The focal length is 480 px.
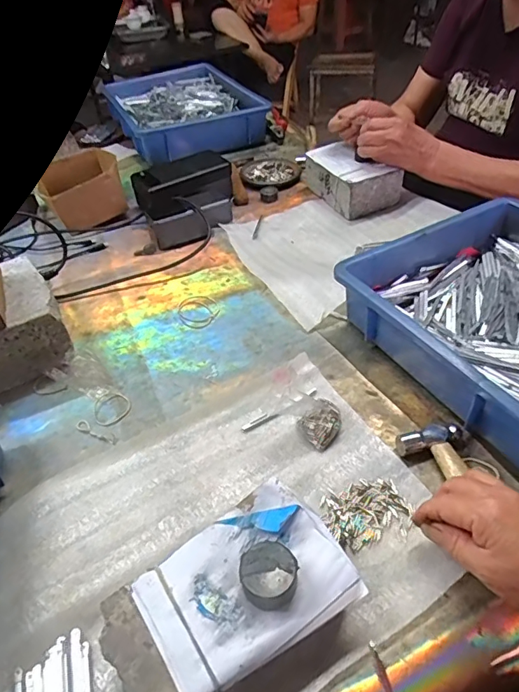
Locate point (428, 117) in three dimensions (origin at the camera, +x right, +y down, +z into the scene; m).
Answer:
(0.330, -0.447, 0.936)

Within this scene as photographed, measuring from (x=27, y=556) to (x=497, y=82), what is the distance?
3.003 feet

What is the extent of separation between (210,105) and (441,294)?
721 millimetres

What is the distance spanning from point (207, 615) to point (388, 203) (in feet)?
2.114

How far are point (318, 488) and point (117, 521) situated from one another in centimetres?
17.5

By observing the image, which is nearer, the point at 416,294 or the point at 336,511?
the point at 336,511

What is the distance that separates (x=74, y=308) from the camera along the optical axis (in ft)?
2.069

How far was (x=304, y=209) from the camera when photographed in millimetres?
776

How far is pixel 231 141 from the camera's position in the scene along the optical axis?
0.948 m

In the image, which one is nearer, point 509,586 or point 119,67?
point 509,586

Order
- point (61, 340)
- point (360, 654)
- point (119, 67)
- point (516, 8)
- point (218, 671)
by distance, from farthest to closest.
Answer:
point (119, 67)
point (516, 8)
point (61, 340)
point (360, 654)
point (218, 671)

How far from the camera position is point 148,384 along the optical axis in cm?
53.0

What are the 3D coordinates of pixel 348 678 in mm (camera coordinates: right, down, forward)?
(60, 225, 324)

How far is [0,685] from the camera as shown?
32.7 cm

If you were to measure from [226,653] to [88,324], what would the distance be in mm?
426

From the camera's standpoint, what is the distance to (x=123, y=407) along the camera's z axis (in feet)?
1.667

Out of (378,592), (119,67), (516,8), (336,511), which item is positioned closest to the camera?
(378,592)

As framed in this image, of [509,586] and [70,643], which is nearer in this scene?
[509,586]

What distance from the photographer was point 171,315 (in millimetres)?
611

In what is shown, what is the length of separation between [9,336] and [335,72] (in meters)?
2.062

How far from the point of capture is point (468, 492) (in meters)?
0.348

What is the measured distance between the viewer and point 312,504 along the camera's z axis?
418mm

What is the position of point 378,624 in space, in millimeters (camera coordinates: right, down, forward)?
(85, 201, 344)
